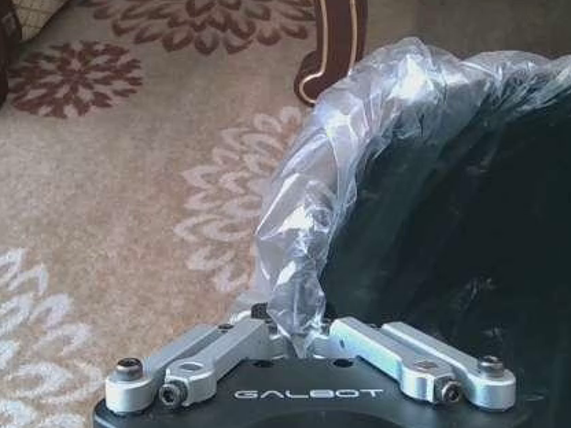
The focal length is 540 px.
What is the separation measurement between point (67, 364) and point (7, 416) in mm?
68

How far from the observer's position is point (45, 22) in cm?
88.1

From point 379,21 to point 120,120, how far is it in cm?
53.3

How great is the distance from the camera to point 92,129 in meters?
0.779

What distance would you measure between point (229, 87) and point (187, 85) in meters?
0.069

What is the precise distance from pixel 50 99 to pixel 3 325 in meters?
0.399

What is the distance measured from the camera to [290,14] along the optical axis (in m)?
1.025

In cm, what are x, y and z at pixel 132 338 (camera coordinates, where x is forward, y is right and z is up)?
(56.2, -15.9, -12.9)

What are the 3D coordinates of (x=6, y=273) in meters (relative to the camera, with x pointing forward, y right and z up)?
(0.605, -0.318, -0.068)

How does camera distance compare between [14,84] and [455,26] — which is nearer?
[14,84]

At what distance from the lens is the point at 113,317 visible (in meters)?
0.576

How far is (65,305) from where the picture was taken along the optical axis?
0.583 m

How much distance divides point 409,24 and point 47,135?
2.230ft

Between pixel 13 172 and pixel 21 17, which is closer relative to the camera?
pixel 13 172

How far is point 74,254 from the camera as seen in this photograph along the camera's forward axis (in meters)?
0.628

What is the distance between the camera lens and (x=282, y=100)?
2.772 feet

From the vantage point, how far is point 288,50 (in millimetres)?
943

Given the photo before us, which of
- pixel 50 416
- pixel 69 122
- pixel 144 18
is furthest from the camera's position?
pixel 144 18

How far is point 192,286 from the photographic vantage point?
23.96 inches

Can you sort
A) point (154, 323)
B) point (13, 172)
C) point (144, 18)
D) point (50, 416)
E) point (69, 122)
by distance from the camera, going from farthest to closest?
1. point (144, 18)
2. point (69, 122)
3. point (13, 172)
4. point (154, 323)
5. point (50, 416)

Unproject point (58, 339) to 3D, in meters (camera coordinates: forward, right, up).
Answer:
(0.555, -0.235, -0.130)

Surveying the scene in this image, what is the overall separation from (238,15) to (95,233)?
560 mm

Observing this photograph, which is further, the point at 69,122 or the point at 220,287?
the point at 69,122
